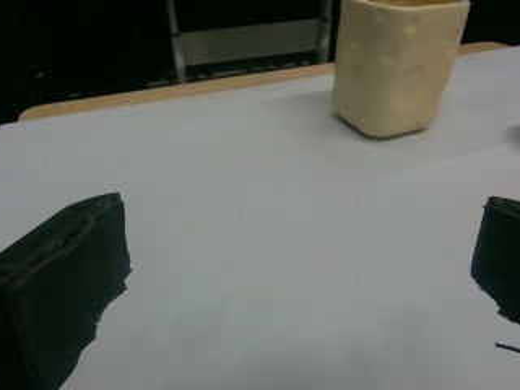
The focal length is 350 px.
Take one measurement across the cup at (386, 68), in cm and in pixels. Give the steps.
Physical size ≈ 9.7 cm
Edge pixels: (335, 68), (450, 68)
Size in pixels = 450 - 335 = 115 px
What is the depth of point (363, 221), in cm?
23.5
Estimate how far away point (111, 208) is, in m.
0.082
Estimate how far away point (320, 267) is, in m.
0.204
